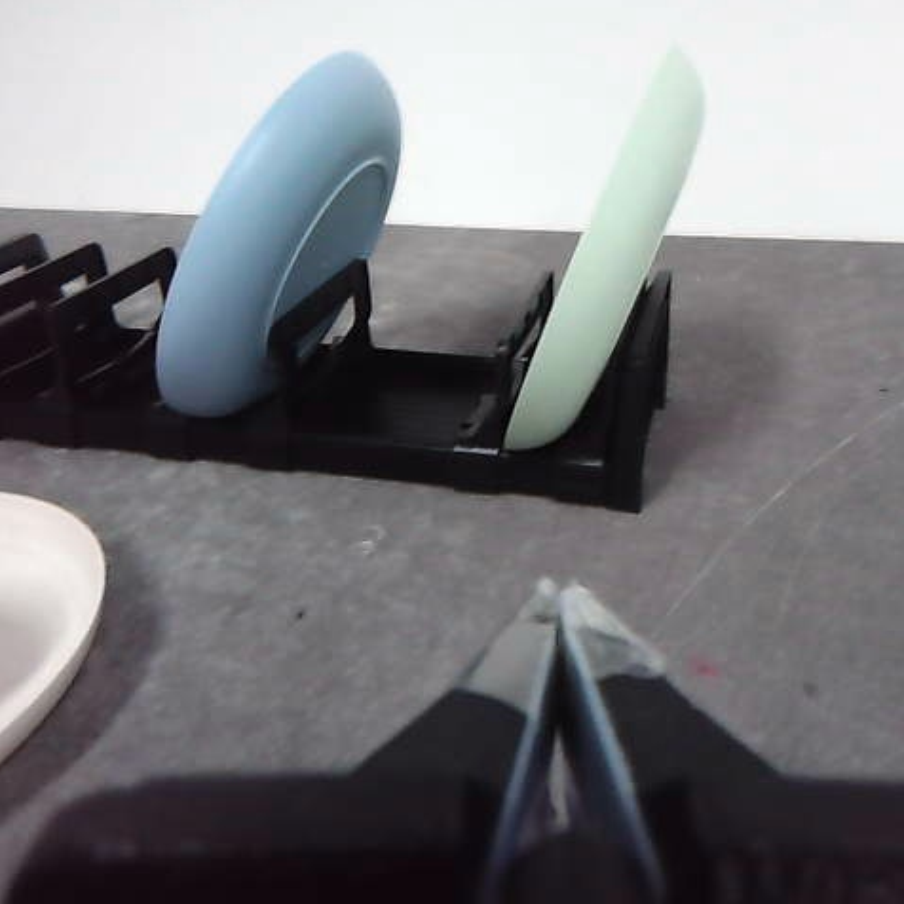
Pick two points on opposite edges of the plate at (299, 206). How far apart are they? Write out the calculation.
True size ≈ 18.1 cm
Edge pixels: (169, 405), (385, 81)
Apparent size = √((385 - 169)² + (405 - 81)²) = 389 px
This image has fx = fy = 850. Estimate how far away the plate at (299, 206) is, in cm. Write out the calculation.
Distance = focal length × true size / apparent size = 850 × 18.1 / 389 = 39.6 cm
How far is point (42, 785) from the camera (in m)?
0.276
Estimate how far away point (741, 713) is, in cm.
29.7
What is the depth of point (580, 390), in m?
0.353
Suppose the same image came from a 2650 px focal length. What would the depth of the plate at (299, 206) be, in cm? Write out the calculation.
Distance = focal length × true size / apparent size = 2650 × 18.1 / 389 = 123.3 cm
